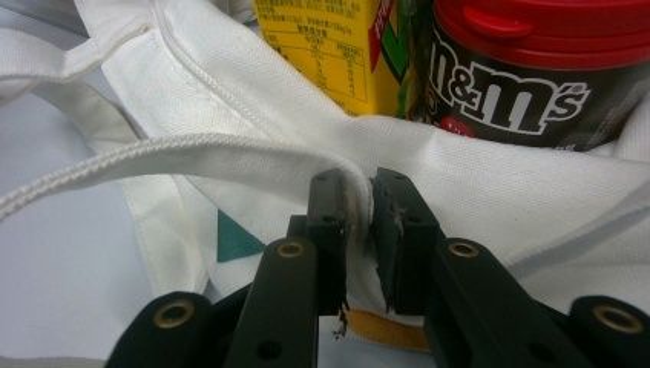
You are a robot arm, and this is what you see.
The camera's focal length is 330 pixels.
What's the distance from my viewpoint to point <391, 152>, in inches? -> Roughly 3.9 in.
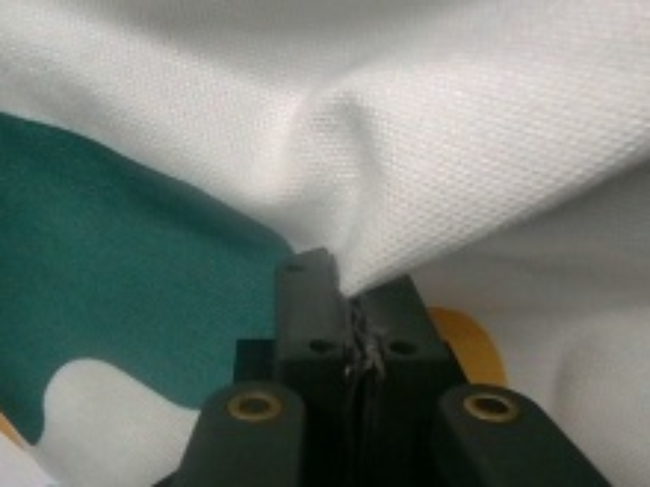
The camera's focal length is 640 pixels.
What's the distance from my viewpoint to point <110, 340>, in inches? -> Roughly 6.1 in.
